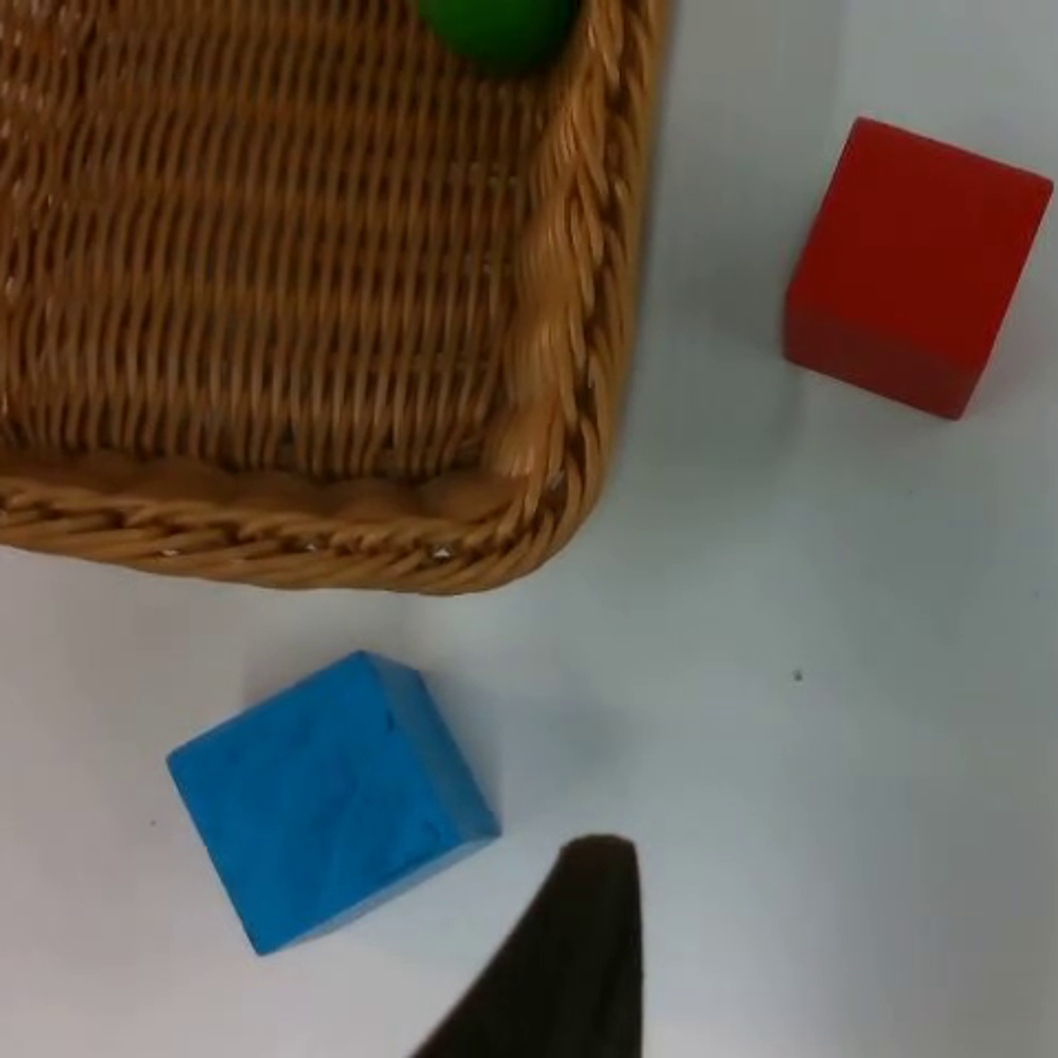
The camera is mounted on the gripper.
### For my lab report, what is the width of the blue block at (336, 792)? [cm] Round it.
About 6 cm, judging by the image.

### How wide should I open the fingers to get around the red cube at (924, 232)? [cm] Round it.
I'd estimate 5 cm.

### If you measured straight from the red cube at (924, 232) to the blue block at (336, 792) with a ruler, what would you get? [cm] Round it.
Just about 18 cm.

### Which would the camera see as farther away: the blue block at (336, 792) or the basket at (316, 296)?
The basket is the more distant one.

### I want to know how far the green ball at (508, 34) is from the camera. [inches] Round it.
Roughly 13 in.

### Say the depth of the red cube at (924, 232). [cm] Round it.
Approximately 31 cm.

